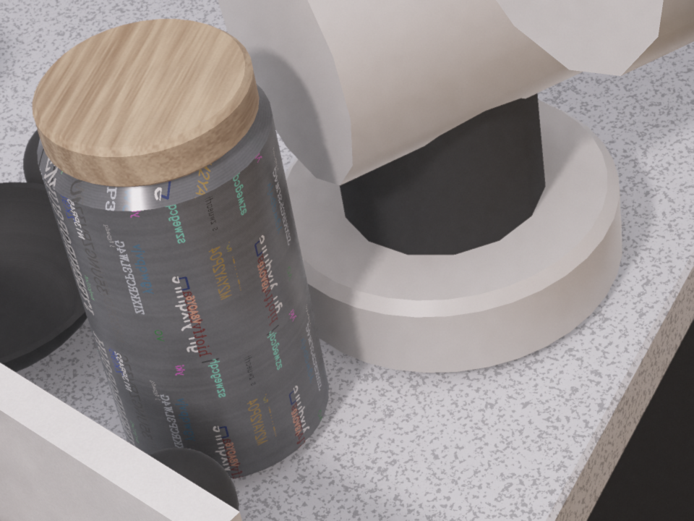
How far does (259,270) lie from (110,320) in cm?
5.0

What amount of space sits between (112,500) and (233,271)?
0.108 m

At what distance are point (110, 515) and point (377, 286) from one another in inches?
7.01

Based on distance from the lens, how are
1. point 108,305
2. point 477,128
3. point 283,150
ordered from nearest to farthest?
point 108,305, point 477,128, point 283,150

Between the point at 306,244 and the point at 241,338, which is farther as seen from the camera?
the point at 306,244

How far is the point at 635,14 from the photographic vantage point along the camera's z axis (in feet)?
1.179

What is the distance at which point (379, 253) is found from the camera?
2.140 ft

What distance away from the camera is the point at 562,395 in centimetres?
63.8

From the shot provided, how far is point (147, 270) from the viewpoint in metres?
0.559

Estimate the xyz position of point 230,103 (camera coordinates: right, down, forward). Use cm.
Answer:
(-3.4, -4.6, 54.3)

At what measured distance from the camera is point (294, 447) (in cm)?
62.6

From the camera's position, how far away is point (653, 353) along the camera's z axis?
658 millimetres

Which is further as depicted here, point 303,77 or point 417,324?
point 417,324

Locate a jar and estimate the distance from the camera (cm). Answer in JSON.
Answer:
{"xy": [183, 241], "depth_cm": 55.2}

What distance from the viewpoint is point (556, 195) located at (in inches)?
26.08

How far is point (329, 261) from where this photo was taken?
65.3cm

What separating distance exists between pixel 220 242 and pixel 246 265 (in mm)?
15

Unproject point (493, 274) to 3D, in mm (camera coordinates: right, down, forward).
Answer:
(50, 5, 636)
